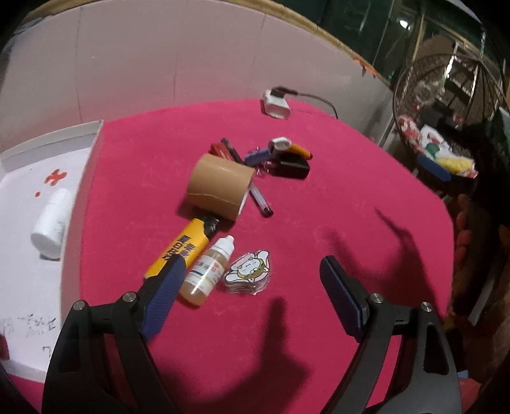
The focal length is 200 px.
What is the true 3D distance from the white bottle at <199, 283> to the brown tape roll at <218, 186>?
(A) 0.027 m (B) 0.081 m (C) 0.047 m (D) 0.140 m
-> B
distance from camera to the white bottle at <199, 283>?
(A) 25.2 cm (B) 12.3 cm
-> B
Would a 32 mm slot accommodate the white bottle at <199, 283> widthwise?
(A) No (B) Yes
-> B
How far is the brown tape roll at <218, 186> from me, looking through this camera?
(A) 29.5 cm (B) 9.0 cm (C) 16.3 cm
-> C
